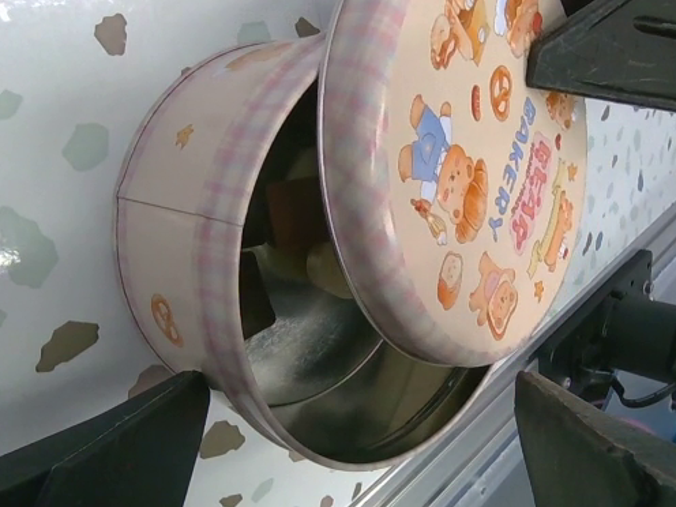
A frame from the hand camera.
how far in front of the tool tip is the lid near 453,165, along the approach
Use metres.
0.039
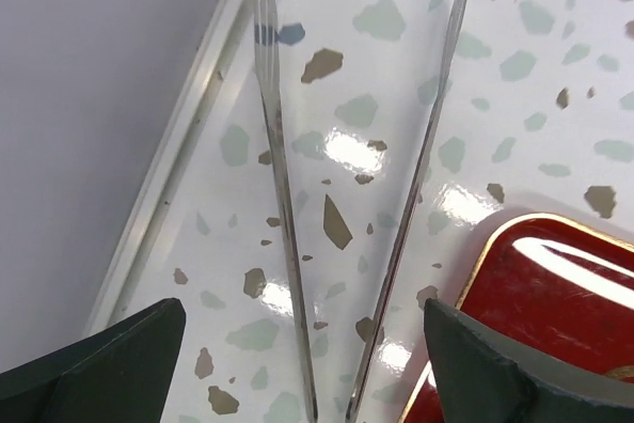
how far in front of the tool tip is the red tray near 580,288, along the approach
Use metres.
0.050
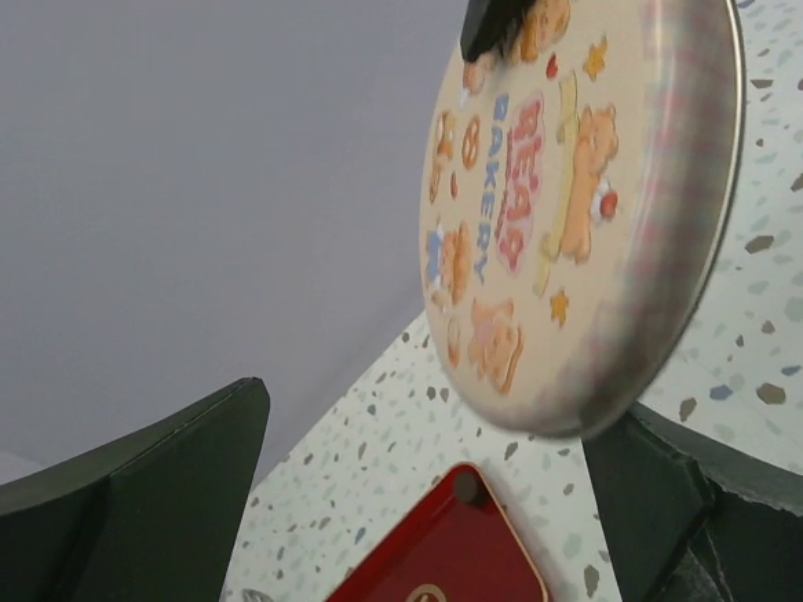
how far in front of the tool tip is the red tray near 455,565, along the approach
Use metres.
0.054
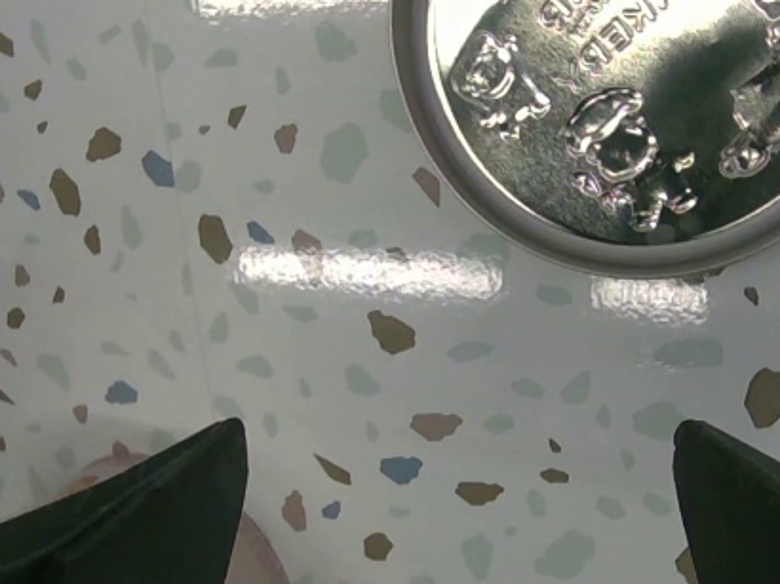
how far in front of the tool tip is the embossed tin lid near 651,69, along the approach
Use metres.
0.111
